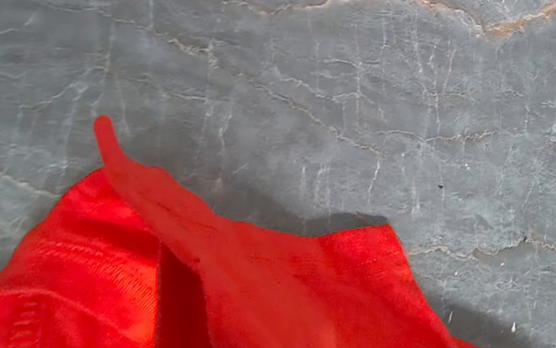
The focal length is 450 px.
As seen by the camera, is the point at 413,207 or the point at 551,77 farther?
the point at 551,77

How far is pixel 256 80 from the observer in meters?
0.219

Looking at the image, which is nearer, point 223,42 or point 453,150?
point 223,42

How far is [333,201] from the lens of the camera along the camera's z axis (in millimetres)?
219

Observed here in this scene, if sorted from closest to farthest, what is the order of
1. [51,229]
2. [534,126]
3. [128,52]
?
[51,229]
[128,52]
[534,126]

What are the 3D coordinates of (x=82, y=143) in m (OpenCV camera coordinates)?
(-0.082, -0.012, 0.197)

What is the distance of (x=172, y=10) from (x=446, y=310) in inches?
7.54

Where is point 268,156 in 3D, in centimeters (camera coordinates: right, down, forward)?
(-0.4, -0.7, 21.5)

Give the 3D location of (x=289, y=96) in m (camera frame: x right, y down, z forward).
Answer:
(0.006, -0.035, 0.222)

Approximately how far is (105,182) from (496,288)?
0.660 ft

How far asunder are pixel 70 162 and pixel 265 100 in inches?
3.52

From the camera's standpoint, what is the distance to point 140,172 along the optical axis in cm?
19.8

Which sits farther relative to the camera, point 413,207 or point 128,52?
point 413,207

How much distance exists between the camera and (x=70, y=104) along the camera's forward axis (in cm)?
19.8

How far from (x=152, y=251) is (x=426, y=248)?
0.134 metres

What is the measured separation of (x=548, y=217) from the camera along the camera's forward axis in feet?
0.813

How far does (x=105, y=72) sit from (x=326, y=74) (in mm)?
103

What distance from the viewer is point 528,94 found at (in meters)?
0.257

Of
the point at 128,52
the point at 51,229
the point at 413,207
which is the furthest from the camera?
the point at 413,207

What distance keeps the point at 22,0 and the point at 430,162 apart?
7.94 inches

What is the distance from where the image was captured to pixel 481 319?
228 mm

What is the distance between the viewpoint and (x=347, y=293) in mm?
209

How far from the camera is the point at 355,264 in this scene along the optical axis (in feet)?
0.695
